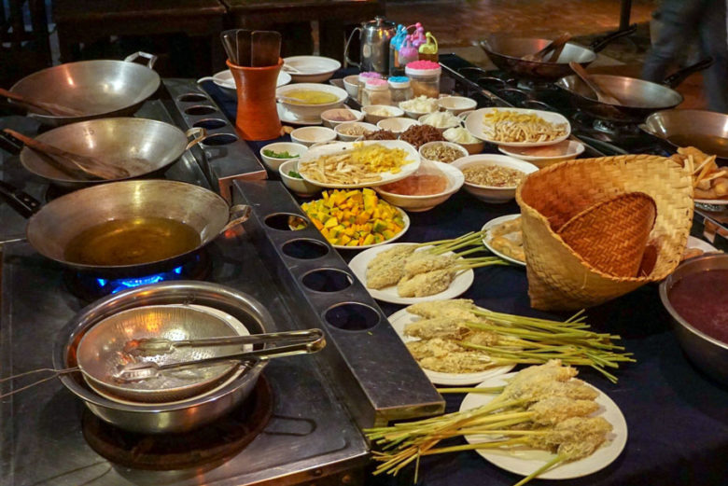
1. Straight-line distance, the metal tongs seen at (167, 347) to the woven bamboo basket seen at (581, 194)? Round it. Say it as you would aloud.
Seventy-seven centimetres.
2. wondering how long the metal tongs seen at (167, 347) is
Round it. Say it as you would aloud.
Twenty-eight centimetres.
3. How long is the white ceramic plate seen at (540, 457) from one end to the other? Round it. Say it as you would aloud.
Twenty-one centimetres.
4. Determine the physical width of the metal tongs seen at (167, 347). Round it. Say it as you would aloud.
Three centimetres.
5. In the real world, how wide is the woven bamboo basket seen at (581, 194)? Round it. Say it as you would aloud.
Thirty-one centimetres.
